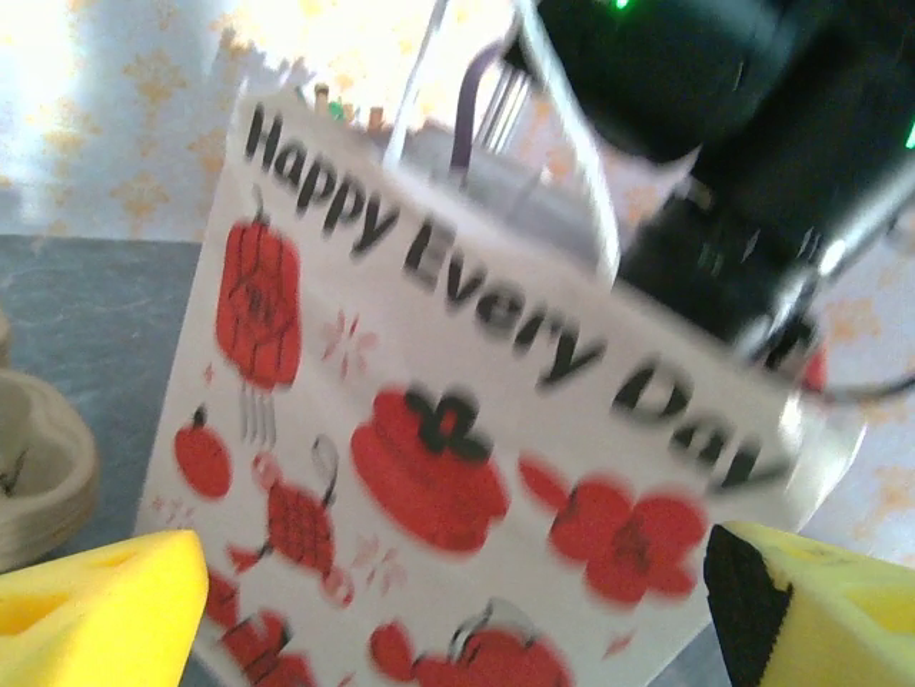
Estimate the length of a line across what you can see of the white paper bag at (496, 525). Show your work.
Actual size ≈ 20.6 cm
Endpoints: (179, 340), (689, 639)
Size in the image = √((689 - 179)² + (639 - 340)²) = 591 px
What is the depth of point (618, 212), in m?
0.779
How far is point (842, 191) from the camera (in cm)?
14.9
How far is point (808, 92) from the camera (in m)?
0.150
